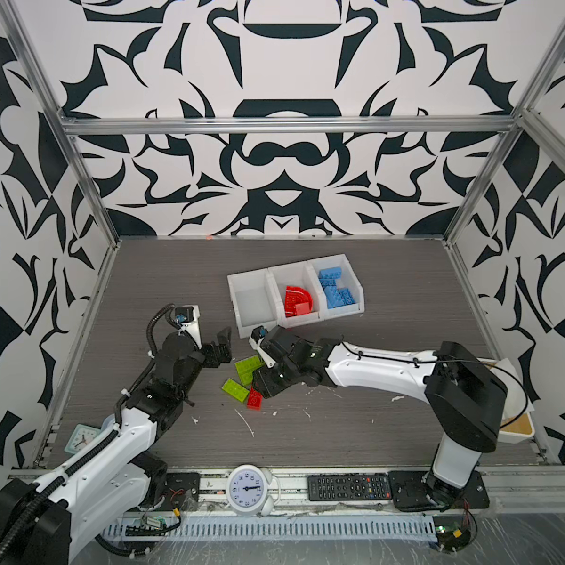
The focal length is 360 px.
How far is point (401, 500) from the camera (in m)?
0.742
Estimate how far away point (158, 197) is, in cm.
114.9
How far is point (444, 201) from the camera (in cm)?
118.1
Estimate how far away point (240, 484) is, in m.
0.741
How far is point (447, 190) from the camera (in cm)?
115.1
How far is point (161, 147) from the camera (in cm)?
102.6
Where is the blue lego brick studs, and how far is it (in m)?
(326, 277), 1.104 m
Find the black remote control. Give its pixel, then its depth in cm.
(325, 487), 74.7 cm
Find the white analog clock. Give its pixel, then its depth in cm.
(246, 490), 73.3 cm
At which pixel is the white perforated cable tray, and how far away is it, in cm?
(379, 524), 72.3 cm
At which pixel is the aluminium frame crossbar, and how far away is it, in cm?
(58, 125), 93.7 cm
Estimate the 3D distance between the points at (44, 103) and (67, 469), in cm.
85.7
